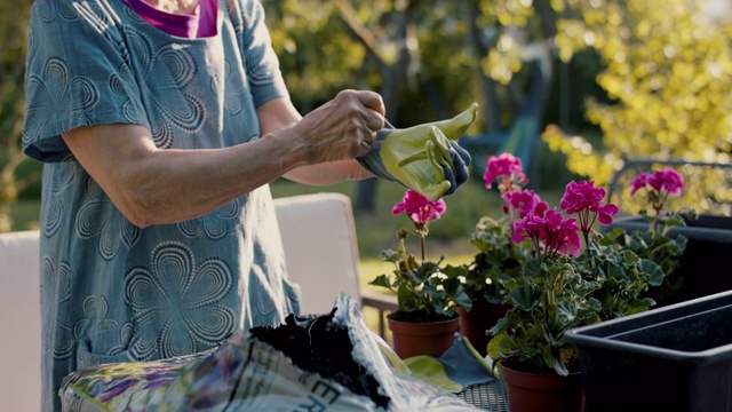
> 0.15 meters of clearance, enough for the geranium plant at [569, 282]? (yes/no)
no
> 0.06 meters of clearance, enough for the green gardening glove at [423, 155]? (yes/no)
no
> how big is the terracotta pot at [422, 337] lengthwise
0.11 meters
